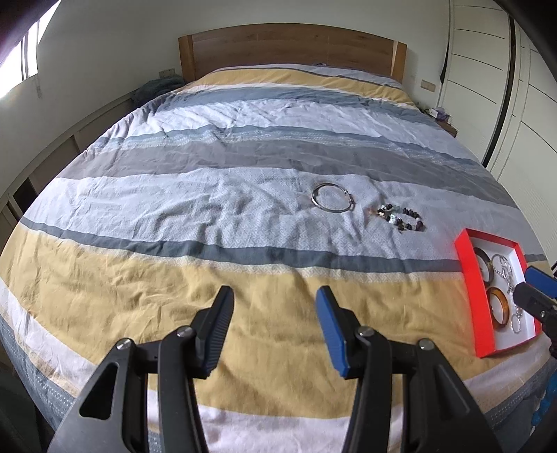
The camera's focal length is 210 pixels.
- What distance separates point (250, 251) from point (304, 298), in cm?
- 9.0 centimetres.
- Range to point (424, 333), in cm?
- 18.9 centimetres.
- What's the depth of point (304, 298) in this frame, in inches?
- 8.8 inches.
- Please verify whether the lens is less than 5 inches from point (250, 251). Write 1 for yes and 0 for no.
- 0
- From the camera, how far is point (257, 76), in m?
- 1.061 metres.
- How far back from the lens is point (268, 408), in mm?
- 149 millimetres.
